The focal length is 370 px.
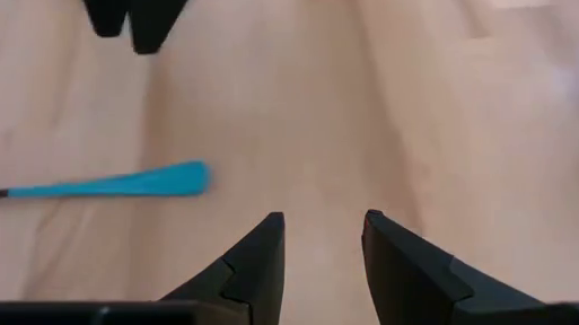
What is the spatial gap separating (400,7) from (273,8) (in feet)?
0.28

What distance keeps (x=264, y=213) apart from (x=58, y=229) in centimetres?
9.9

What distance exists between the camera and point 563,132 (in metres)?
0.20

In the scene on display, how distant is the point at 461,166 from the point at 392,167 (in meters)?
0.04

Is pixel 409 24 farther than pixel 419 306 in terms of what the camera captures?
Yes

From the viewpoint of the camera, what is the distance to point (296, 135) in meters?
0.20

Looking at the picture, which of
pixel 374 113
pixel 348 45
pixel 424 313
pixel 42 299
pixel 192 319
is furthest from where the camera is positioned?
pixel 348 45

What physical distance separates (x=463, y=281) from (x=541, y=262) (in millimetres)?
139

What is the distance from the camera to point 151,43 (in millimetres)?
151

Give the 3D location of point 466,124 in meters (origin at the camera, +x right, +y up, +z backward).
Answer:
(0.101, 0.022, -0.206)

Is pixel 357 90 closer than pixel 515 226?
No

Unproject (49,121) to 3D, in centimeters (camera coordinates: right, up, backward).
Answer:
(-13.3, 2.3, -20.3)

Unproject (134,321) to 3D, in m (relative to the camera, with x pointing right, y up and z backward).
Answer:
(-0.015, -0.015, -0.035)

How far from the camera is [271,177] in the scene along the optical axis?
0.19 metres

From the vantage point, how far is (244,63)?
8.82 inches

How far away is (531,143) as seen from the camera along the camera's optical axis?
0.20m

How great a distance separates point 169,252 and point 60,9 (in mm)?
189

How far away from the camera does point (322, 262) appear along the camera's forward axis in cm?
16.9

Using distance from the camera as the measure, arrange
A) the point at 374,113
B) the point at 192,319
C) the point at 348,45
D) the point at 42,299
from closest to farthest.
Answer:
the point at 192,319 < the point at 42,299 < the point at 374,113 < the point at 348,45

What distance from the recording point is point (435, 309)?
0.213 ft

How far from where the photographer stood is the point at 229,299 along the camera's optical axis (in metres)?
0.06

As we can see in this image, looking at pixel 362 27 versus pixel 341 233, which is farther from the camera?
pixel 362 27

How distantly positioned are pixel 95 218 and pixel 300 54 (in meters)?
0.15
